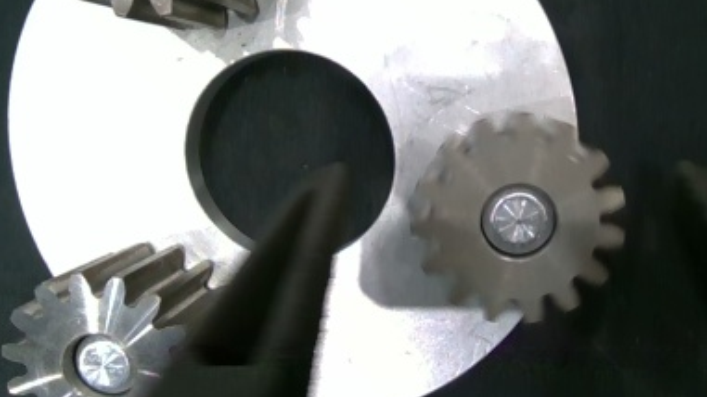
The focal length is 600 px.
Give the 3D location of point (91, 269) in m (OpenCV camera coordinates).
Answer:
(-0.056, 0.016, 0.141)

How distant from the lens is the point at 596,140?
0.462 ft

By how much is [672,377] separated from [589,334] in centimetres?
2.6

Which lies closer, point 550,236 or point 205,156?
point 550,236

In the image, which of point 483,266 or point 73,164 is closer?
point 483,266

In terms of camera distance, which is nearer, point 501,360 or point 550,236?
point 550,236

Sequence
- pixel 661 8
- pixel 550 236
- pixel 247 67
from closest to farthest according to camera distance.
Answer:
pixel 550 236, pixel 661 8, pixel 247 67

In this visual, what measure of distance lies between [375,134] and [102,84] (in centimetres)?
6.6

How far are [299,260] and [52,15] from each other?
0.10 meters

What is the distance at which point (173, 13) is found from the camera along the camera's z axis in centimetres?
12.2

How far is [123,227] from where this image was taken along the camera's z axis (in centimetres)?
16.1

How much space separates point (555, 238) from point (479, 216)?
1.5 centimetres

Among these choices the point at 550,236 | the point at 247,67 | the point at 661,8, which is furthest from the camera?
the point at 247,67

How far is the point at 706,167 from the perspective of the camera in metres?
0.14

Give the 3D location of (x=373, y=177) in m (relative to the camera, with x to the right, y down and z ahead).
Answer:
(0.006, -0.005, 0.153)

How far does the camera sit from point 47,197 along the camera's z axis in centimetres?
16.4

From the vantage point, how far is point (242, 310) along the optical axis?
9.1 centimetres

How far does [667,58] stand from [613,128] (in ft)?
0.07

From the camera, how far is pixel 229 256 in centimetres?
15.7

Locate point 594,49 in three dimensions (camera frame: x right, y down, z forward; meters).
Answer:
(0.058, -0.036, 0.138)

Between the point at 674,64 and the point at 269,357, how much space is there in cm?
11.6

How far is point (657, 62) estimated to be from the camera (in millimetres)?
135

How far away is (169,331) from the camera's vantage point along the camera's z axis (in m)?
0.13
